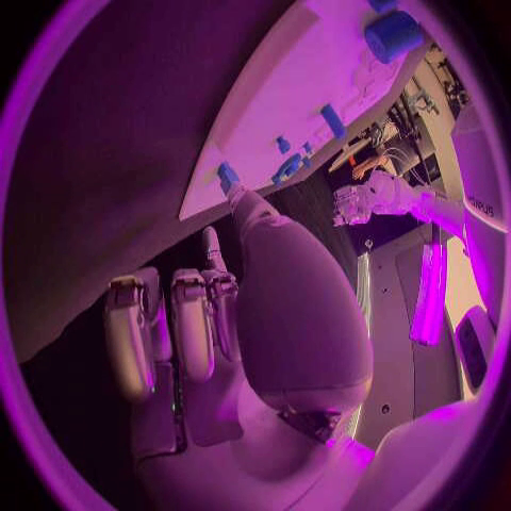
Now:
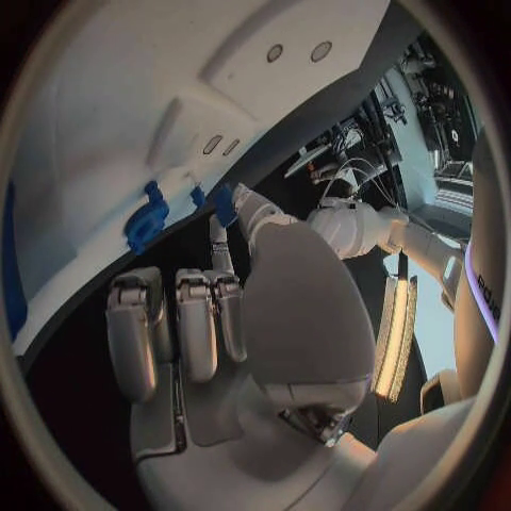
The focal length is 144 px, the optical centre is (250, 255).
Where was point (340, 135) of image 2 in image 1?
[378, 130]
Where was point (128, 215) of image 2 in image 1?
[289, 156]
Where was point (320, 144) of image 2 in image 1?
[361, 138]
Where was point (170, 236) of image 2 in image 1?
hidden
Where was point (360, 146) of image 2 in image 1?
[397, 138]
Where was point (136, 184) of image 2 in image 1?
[305, 140]
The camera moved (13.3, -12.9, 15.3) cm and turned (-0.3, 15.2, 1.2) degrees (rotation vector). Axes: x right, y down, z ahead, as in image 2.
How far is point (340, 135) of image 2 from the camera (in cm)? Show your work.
In image 1: (378, 130)
Lens distortion: too large to triangulate
Depth ≈ 89.2 cm
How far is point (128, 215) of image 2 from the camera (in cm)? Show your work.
In image 1: (289, 156)
Lens distortion: too large to triangulate
Depth ≈ 11.8 cm
